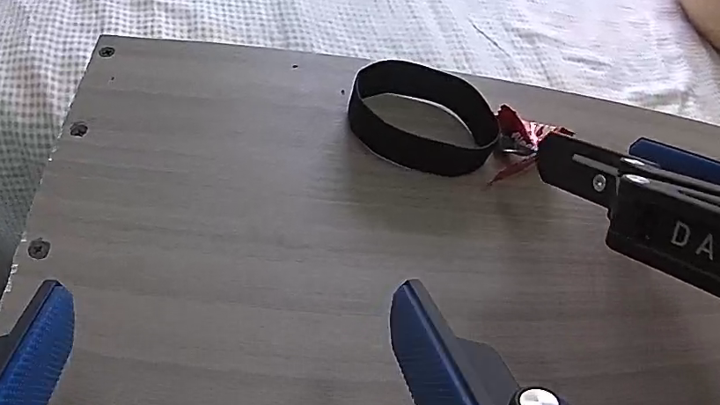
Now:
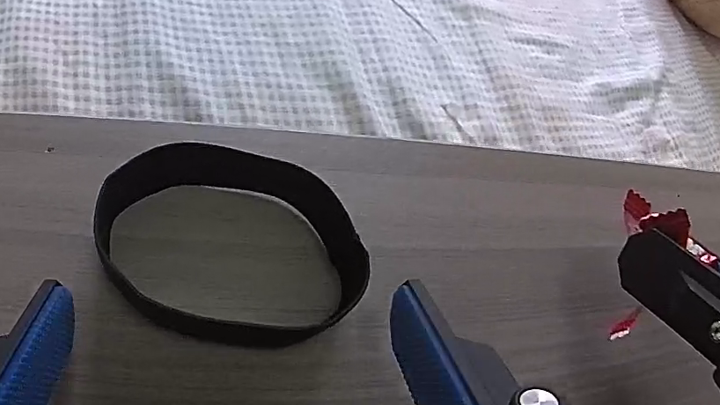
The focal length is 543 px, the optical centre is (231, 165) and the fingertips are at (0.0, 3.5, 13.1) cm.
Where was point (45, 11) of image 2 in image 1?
[223, 19]
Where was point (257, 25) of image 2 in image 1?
[380, 40]
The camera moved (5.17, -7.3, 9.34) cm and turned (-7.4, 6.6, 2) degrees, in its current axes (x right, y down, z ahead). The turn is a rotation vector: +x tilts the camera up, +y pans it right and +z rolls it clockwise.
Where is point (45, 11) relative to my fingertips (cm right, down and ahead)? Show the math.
In image 1: (223, 19)
Lens distortion: too large to triangulate
Depth ≈ 29.6 cm
Right of the camera ≈ -10.9 cm
Down from the camera ≈ -9.0 cm
Offset = (right, down, depth) − fingertips = (-10.9, -9.0, 29.6) − (0.0, 3.5, 13.1) = (-10.9, -12.5, 16.5) cm
Would the fingertips close on that exact spot? no
